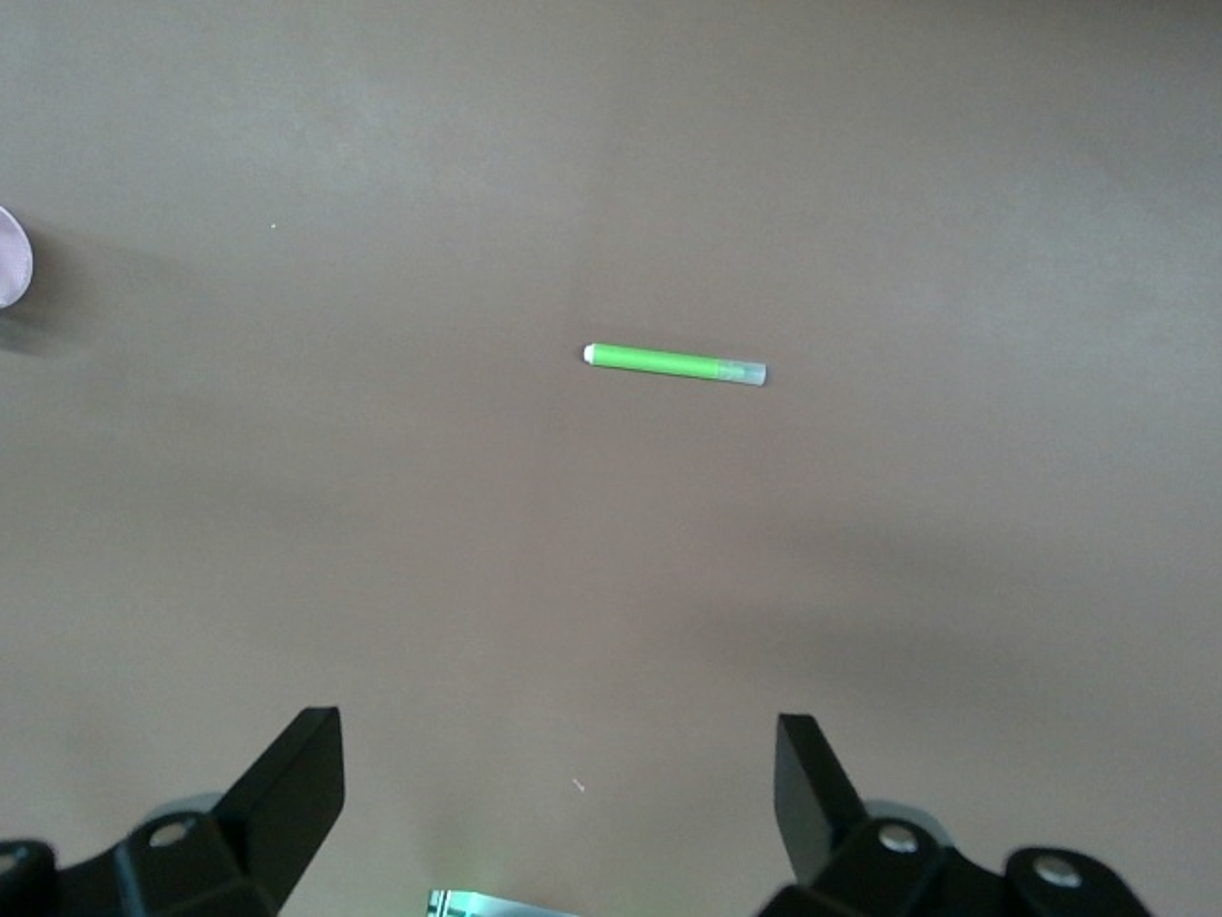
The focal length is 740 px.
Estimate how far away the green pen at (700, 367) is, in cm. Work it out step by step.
Actual size ≈ 13.6 cm
Opposite edges: (583, 352), (766, 376)
Apparent size = √((766 - 583)² + (376 - 352)²) = 185 px
Distance = focal length · actual size / apparent size = 740 · 13.6 / 185 = 54.4 cm
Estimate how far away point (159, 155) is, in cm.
52.8
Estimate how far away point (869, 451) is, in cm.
55.9
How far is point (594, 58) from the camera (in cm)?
50.5
